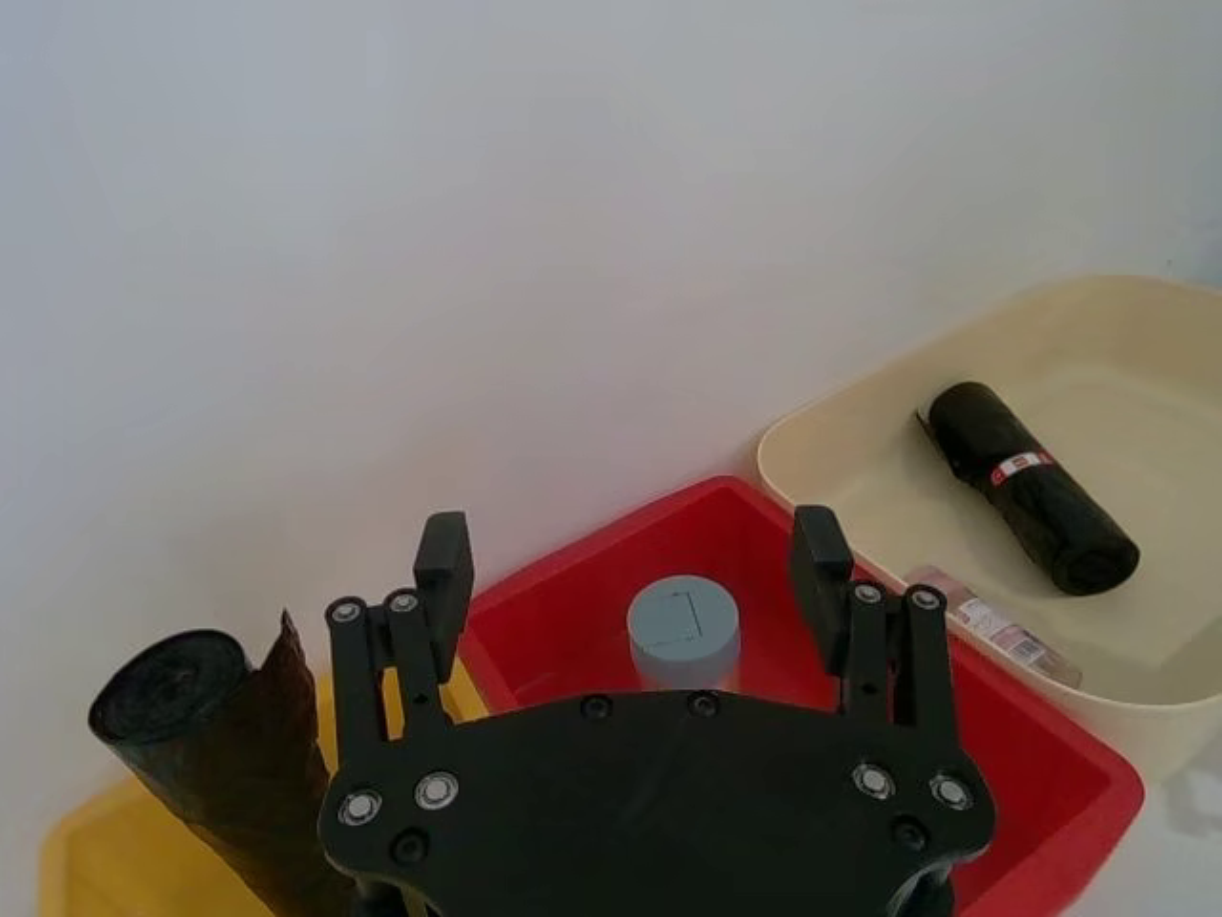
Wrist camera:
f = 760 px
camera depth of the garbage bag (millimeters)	434
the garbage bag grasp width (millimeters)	45
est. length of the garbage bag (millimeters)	161
